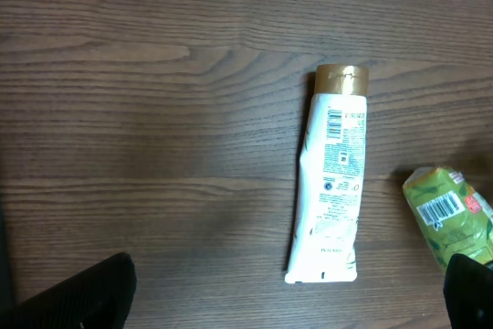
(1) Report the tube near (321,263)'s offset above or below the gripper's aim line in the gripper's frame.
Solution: 0.139 m down
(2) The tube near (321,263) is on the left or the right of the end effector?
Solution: right
